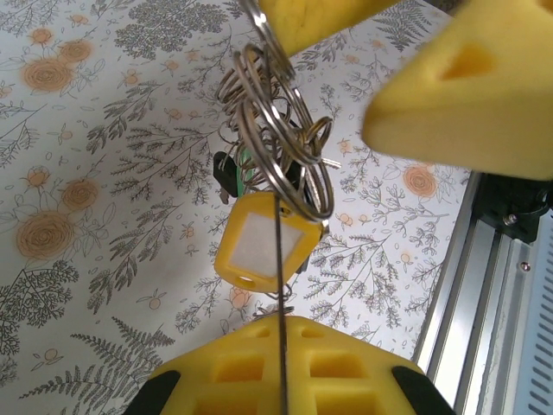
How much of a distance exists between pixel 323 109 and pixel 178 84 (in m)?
0.163

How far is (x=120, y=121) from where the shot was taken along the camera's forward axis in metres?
0.325

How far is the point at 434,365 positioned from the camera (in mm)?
283

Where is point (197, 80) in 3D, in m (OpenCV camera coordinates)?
(-0.090, -0.140, 0.368)

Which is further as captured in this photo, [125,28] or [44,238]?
[125,28]

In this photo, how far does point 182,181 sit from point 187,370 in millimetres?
262

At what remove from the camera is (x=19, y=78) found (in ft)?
1.061

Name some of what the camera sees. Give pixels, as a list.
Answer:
- keyring (259, 245)

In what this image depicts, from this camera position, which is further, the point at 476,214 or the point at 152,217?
the point at 476,214

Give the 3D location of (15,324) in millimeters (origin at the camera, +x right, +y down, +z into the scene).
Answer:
(-186, 82, 234)

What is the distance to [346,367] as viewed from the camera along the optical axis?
73mm

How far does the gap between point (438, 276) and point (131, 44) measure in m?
0.406

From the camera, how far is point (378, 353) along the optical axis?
0.228 ft

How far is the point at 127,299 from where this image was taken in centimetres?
25.7

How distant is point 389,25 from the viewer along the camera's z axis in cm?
49.1

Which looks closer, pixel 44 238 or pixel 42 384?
pixel 42 384

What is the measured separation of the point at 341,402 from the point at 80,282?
0.837 feet

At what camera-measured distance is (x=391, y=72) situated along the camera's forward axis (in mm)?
445
